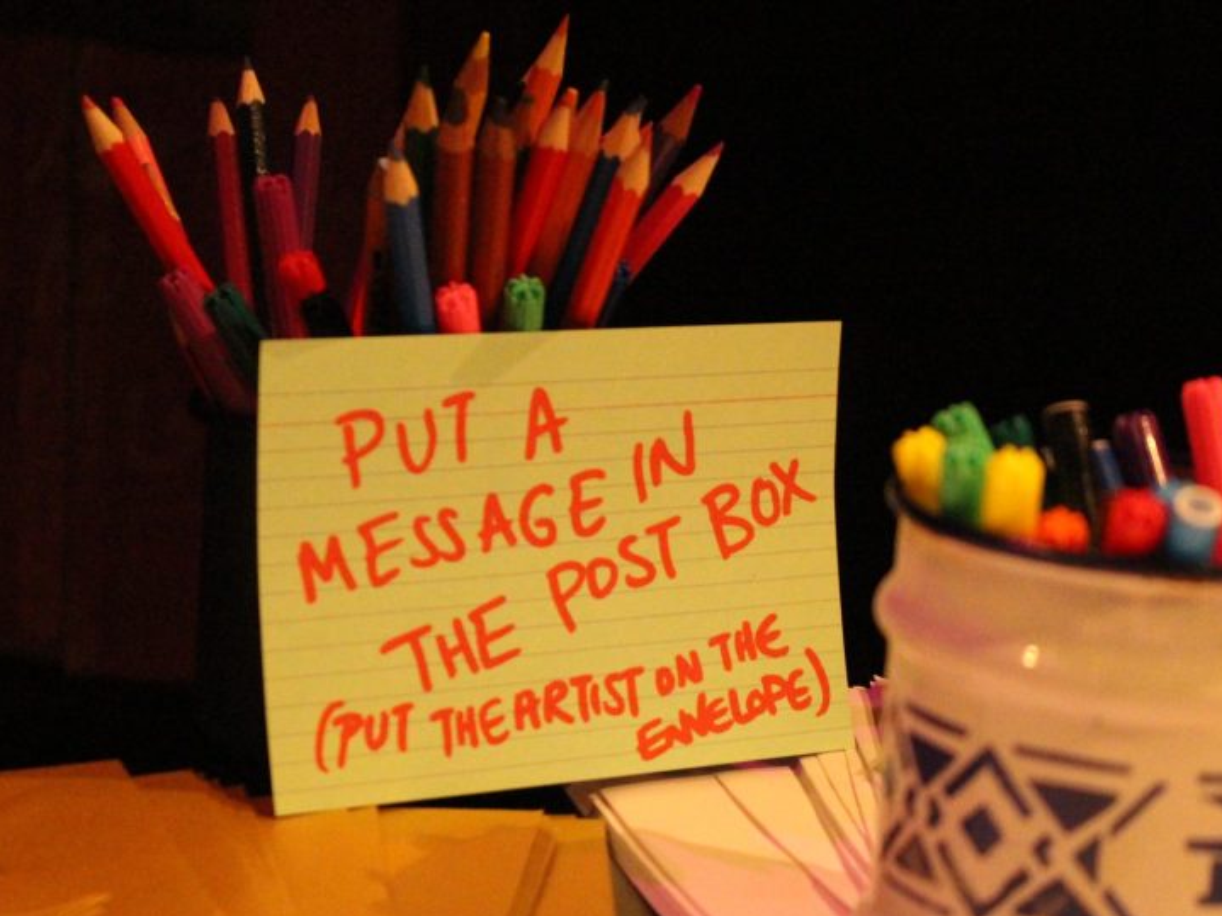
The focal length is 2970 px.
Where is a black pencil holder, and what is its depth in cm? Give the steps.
Position in the image: (230, 612)
Endpoints: (223, 415), (233, 784)
Apparent size = √((233 - 223)² + (784 - 415)²) = 369 px
True size ≈ 8.1 cm
Depth = focal length · true size / apparent size = 2970 · 8.1 / 369 = 65.2 cm
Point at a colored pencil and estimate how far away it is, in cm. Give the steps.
Position in the image: (252, 167)
Endpoints: (245, 60), (271, 320)
Apparent size = √((271 - 245)² + (320 - 60)²) = 261 px
True size ≈ 5.8 cm
Depth = focal length · true size / apparent size = 2970 · 5.8 / 261 = 66.0 cm
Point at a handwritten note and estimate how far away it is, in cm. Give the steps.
Position in the image: (544, 559)
Endpoints: (262, 600), (831, 512)
Apparent size = √((831 - 262)² + (600 - 512)²) = 576 px
True size ≈ 12.8 cm
Depth = focal length · true size / apparent size = 2970 · 12.8 / 576 = 66.0 cm
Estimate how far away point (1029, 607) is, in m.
0.508
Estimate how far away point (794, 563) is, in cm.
68.7
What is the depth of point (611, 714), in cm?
66.7
